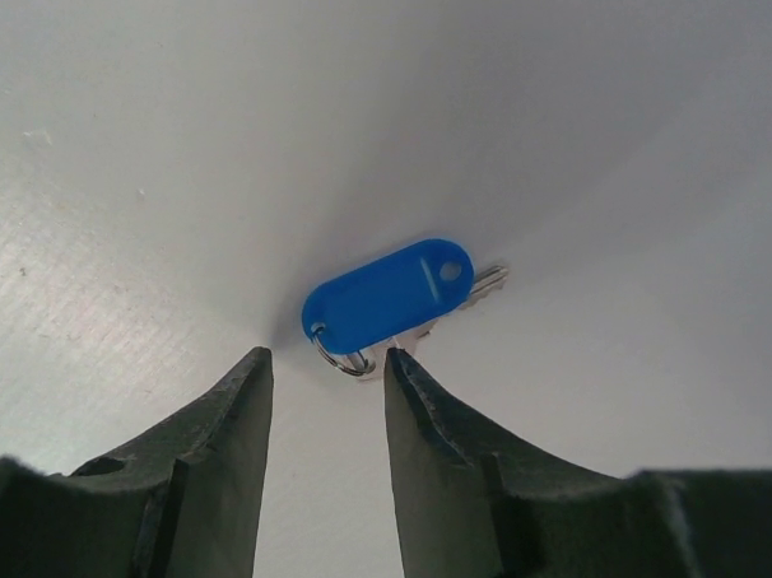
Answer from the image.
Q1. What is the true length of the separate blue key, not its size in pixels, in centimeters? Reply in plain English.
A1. I'd say 4.9 centimeters.

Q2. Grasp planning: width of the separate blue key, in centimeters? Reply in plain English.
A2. About 2.2 centimeters.

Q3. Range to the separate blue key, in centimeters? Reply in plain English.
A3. About 15.0 centimeters from the camera.

